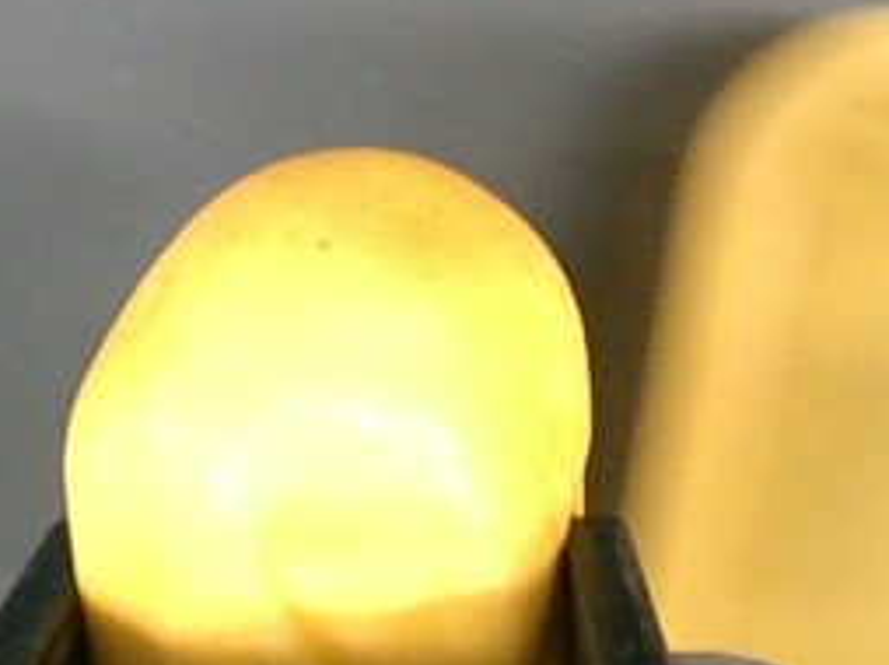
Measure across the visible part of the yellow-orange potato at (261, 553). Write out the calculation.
Real size ≈ 5.1 cm
Edge pixels: (71, 553), (561, 553)
Apparent size = 561 − 71 = 490 px
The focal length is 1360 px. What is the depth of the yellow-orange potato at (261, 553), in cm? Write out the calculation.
Distance = focal length × real size ÷ apparent size = 1360 × 5.1 ÷ 490 = 14.2 cm
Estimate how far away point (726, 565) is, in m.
0.274
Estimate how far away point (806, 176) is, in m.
0.261
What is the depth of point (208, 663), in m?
0.133
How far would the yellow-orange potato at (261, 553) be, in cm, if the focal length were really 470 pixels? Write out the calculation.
Distance = focal length × real size ÷ apparent size = 470 × 5.1 ÷ 490 = 4.9 cm
